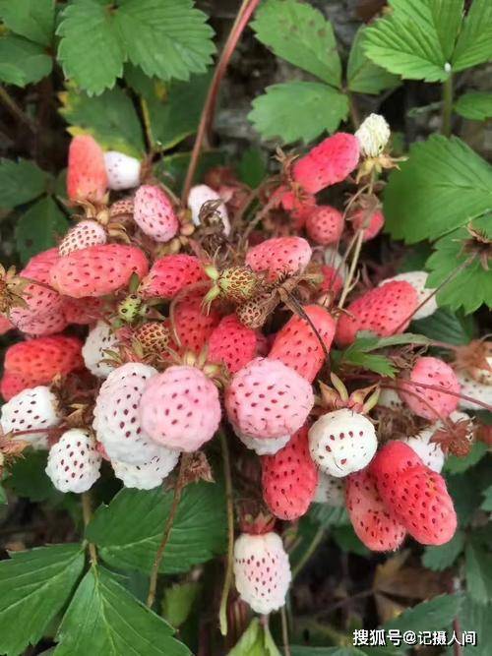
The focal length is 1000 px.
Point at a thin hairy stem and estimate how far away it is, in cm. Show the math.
Location: (230, 536)
Edges: (222, 430), (226, 634)
Size in the image = √((226 − 222)² + (634 − 430)²) = 204 px
Actual size ≈ 4.6 cm
Depth = focal length × actual size ÷ size in the image = 1000 × 4.6 ÷ 204 = 22.5 cm
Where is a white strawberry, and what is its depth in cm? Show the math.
Location: (124, 415)
Edges: (122, 365), (127, 463)
Size in the image = √((127 − 122)² + (463 − 365)²) = 98 px
Actual size ≈ 1.9 cm
Depth = focal length × actual size ÷ size in the image = 1000 × 1.9 ÷ 98 = 19.4 cm
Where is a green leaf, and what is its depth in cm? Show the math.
Location: (146, 524)
Edges: (88, 537), (224, 520)
Size in the image = √((224 − 88)² + (537 − 520)²) = 137 px
Actual size ≈ 3.2 cm
Depth = focal length × actual size ÷ size in the image = 1000 × 3.2 ÷ 137 = 23.4 cm
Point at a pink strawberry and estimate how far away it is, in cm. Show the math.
Location: (414, 494)
Edges: (382, 448), (448, 541)
Size in the image = √((448 − 382)² + (541 − 448)²) = 114 px
Actual size ≈ 2.3 cm
Depth = focal length × actual size ÷ size in the image = 1000 × 2.3 ÷ 114 = 20.2 cm
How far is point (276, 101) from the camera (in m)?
0.254
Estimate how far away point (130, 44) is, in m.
0.247
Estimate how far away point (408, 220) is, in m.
0.248
